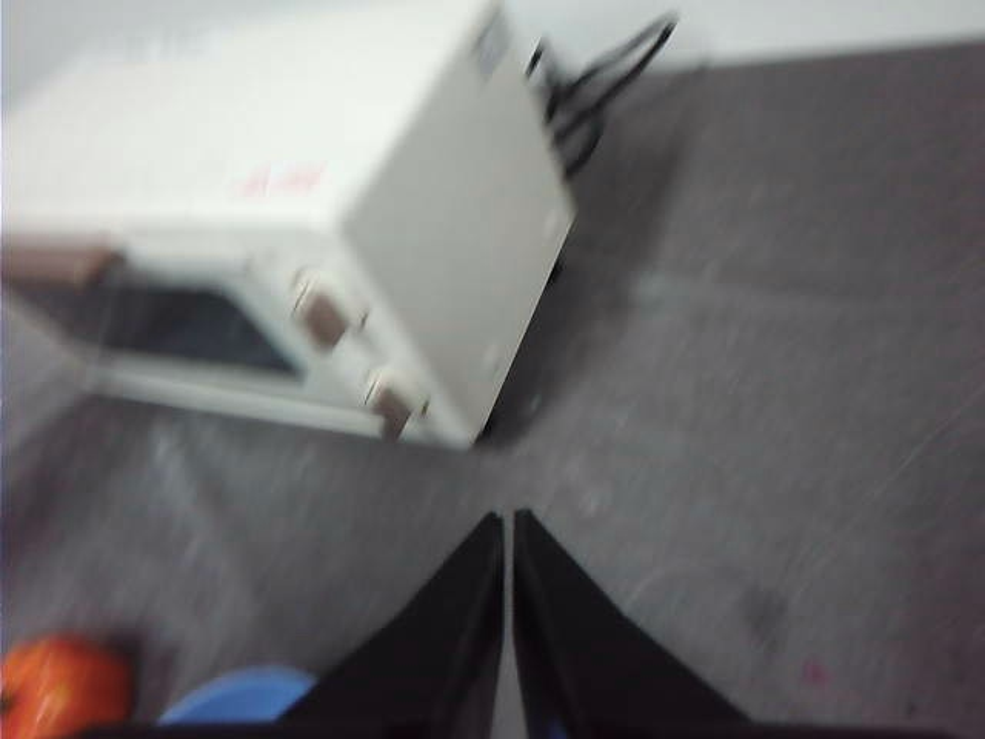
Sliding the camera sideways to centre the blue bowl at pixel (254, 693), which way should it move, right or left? left
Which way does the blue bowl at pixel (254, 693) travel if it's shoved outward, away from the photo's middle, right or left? left
